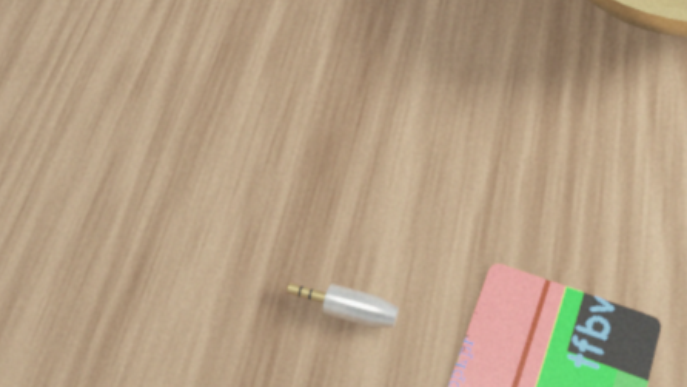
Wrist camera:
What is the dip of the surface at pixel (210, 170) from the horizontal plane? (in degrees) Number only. 0
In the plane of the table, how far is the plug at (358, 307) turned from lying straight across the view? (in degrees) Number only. 17
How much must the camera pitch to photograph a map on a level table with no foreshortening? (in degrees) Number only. 27
